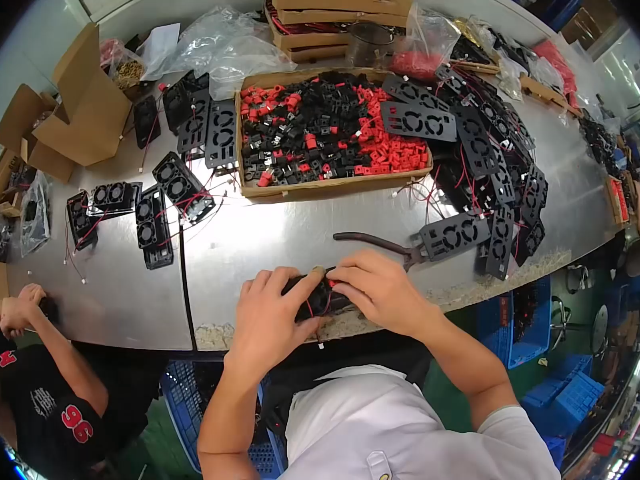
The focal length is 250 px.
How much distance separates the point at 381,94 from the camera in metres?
0.374

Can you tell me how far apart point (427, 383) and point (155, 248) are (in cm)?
60.5

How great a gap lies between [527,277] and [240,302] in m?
0.540

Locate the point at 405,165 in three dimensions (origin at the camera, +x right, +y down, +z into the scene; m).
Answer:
(0.136, -0.120, 0.366)

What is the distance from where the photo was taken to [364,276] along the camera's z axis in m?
0.271

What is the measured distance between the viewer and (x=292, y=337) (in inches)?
10.58

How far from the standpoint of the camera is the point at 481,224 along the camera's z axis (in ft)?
1.179

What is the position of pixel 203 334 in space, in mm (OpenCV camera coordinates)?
(-180, 144, 327)

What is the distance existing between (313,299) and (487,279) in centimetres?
32.4

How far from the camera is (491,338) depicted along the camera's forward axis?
992mm

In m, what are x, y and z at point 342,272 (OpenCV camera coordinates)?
(0.026, 0.039, 0.289)

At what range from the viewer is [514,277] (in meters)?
0.373

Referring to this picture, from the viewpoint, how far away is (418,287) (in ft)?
1.183

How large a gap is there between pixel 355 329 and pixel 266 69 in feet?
1.567

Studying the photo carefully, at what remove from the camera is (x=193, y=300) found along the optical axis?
0.335 meters

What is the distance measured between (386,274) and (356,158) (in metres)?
0.191

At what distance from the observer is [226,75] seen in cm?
32.7

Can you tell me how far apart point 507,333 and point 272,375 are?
1092 millimetres

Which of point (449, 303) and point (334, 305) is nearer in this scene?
point (334, 305)
